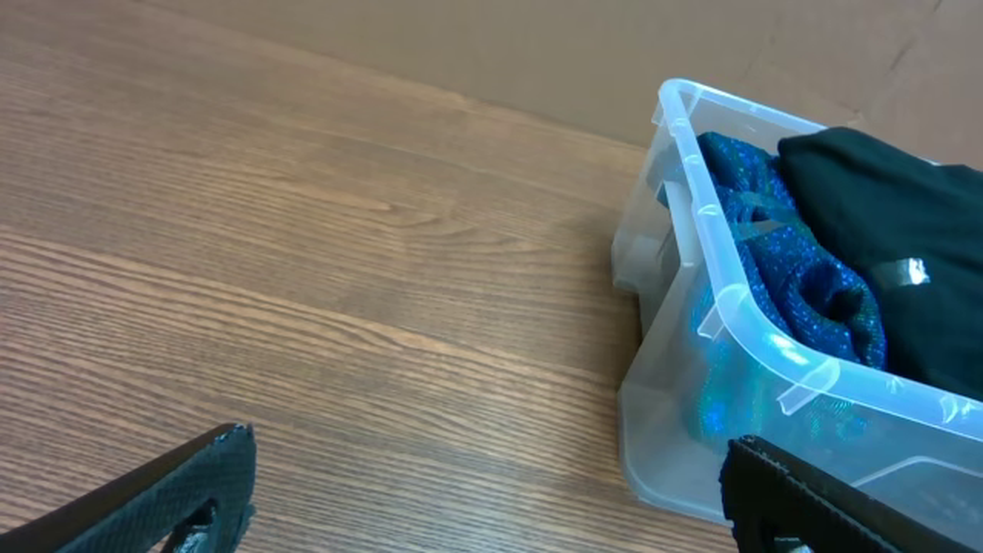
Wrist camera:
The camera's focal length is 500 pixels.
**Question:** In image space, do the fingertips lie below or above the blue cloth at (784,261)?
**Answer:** below

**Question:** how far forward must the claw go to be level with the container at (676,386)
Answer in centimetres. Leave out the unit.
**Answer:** 10.5

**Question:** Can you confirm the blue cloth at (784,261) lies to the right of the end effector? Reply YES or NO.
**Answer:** YES

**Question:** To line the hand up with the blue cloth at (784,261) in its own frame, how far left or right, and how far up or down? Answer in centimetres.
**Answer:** right 13.2, then down 2.1

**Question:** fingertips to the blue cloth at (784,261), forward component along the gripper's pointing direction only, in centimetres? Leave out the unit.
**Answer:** 13.5

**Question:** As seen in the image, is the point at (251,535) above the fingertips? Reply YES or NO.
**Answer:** NO

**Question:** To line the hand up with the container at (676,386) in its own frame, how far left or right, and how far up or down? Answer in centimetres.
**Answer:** right 8.1, then down 6.7

